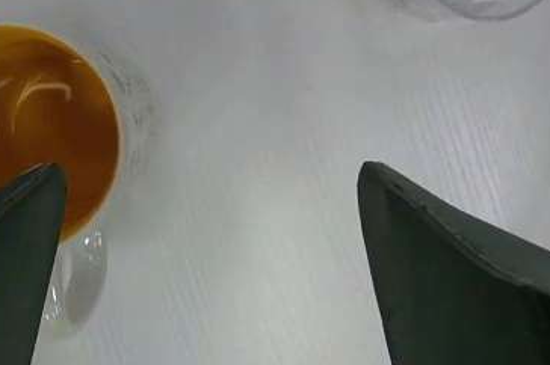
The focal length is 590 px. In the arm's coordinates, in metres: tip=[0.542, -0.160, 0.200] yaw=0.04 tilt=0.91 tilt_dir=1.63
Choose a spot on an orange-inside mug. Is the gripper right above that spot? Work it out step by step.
Orange-inside mug: pixel (6, 125)
Where the gripper would land: (221, 152)
Gap right in the picture ≈ -0.116 m
Gap up in the picture ≈ 0.015 m
Picture right, in the arm's axes = (cos(yaw), sin(yaw)) = (cos(0.04), sin(0.04)) = (0.999, 0.040)
Picture up, in the arm's axes = (-sin(yaw), cos(yaw)) = (-0.040, 0.999)
Move = gap right · picture right + gap up · picture up = -0.116 · (0.999, 0.040) + 0.015 · (-0.040, 0.999) = (-0.116, 0.010) m
Goal = tip + move = (0.542, -0.160) + (-0.116, 0.010) = (0.426, -0.150) m
Length of the move = √((-0.116)² + 0.010²) = 0.116 m
Lined up (within 0.02 m)? 0.116 ≥ 0.02, so no
